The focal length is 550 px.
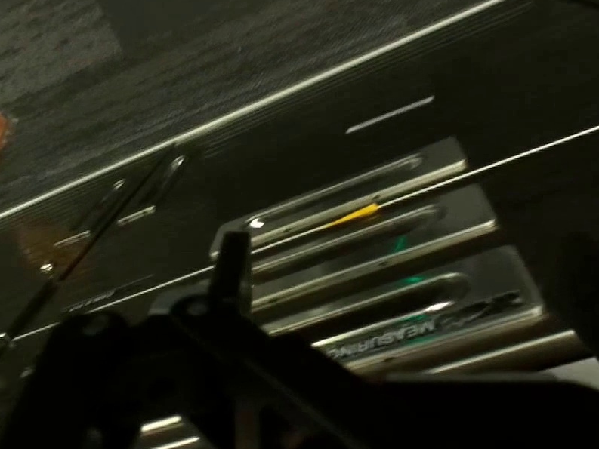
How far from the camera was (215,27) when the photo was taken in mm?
1151

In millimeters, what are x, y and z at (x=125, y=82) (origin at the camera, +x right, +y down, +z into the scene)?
(-380, -311, 1218)

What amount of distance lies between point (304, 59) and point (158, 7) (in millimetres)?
318

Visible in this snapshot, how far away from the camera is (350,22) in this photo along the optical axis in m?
1.12

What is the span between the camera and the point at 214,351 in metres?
0.10

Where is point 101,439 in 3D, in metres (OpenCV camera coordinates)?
(-0.030, 0.032, 0.084)

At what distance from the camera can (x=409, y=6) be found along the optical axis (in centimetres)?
109.8

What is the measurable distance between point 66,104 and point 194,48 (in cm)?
32.7

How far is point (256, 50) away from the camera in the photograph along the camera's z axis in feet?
3.82

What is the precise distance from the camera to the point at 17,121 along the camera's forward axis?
127.8cm

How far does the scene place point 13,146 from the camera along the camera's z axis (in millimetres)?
1305

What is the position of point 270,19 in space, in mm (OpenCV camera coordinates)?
(-58, -419, 1133)

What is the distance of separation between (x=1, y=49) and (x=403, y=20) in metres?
0.86

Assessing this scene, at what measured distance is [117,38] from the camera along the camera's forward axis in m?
1.18

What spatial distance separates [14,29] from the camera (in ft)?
3.89
